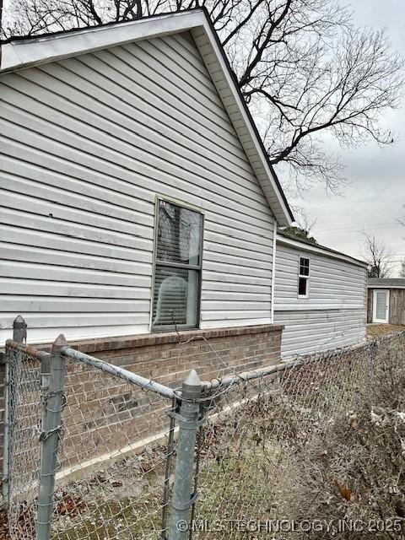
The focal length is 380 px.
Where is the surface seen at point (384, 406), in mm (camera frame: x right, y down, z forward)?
(1404, 1052, 2898)

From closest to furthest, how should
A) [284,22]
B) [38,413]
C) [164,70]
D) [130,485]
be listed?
[38,413] → [130,485] → [164,70] → [284,22]

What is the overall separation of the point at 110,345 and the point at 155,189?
222cm

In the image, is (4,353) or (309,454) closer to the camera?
(309,454)

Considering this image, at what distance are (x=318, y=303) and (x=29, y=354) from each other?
10969 millimetres

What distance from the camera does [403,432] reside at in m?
2.33

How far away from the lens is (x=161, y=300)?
5.40 metres

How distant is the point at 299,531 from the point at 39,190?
12.2 ft

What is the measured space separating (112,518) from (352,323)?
45.9ft

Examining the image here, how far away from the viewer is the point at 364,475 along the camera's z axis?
2.33 metres

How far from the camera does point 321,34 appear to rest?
53.3 ft

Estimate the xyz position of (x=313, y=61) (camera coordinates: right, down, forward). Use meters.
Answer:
(5.08, -9.57, 17.20)

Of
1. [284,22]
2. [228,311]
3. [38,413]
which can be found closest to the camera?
[38,413]

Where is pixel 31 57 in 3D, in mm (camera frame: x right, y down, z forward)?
(-1604, -1993, 3525)

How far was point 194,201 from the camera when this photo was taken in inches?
233

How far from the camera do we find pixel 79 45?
4.01m

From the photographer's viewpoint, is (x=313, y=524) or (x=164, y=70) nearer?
(x=313, y=524)

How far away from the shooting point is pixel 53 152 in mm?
3996

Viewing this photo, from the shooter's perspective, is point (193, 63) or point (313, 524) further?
point (193, 63)

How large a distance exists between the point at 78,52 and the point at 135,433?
4498 mm

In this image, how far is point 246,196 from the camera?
7.20 metres

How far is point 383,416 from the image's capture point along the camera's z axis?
2.39 metres

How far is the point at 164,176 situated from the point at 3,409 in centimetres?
351
